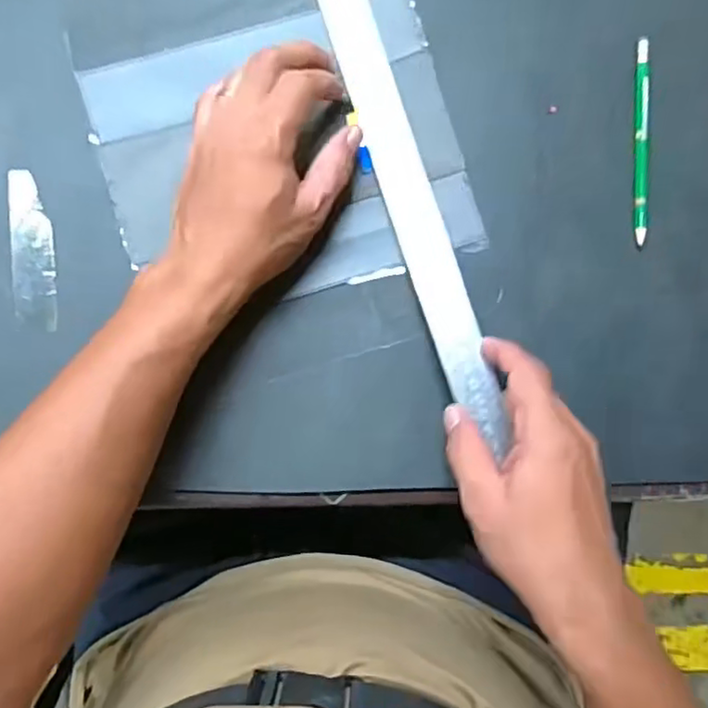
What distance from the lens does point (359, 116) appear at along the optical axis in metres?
0.431

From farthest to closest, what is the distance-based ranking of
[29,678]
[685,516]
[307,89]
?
[685,516] > [307,89] > [29,678]

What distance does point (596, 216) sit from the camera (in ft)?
1.434

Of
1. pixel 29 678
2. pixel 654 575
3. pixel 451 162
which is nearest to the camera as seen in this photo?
pixel 29 678

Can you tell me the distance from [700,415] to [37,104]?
472mm

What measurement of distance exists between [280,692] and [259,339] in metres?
0.210

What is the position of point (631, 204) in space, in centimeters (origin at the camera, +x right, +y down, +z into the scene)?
(18.4, -9.8, 43.2)

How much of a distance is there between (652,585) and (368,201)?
102.5 cm

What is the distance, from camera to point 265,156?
14.40 inches

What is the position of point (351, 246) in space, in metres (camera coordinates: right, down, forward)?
(-0.001, -0.067, 0.426)

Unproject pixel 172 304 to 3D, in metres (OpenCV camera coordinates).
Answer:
(-0.097, -0.026, 0.360)

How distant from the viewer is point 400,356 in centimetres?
41.3

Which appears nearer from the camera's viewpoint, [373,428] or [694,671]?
[373,428]

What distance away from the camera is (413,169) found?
1.396 feet

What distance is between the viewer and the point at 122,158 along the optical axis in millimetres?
431

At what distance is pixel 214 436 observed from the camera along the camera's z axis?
0.413 metres

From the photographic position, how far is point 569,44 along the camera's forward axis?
45.1 cm

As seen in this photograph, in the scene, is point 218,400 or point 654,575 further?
point 654,575

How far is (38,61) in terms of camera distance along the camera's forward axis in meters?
0.440

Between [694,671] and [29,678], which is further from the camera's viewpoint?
[694,671]

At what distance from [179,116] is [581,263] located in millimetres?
279

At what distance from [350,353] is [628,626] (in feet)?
0.734

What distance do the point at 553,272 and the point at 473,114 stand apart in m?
0.117
